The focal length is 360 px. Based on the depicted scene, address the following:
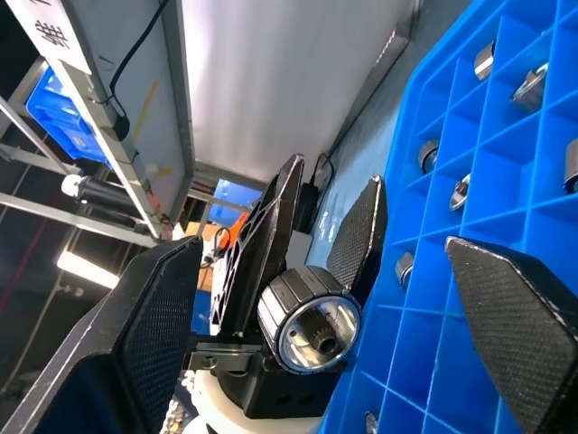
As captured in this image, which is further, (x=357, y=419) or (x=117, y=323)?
(x=357, y=419)

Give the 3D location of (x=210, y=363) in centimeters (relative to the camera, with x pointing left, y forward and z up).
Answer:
(2.9, 14.0, -5.6)

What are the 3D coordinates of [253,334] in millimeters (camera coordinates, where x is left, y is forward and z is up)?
(12, 140, -45)

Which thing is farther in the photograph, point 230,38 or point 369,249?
point 230,38

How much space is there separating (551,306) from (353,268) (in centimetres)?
7.5

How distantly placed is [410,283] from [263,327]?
0.151m

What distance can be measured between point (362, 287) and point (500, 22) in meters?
0.222

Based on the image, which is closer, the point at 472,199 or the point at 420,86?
the point at 472,199

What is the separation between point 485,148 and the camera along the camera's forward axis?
21.4 centimetres

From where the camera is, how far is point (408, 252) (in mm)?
276

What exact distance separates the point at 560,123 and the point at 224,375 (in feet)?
0.634

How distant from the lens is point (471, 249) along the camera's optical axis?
93 mm

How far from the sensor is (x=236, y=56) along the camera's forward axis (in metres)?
0.819

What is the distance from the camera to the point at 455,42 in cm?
29.7

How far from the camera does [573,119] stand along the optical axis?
0.169m

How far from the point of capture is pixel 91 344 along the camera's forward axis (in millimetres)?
59

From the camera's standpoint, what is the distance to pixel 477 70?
0.255 metres

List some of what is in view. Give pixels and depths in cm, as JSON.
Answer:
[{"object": "roller", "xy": [311, 325], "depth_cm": 11.5}]
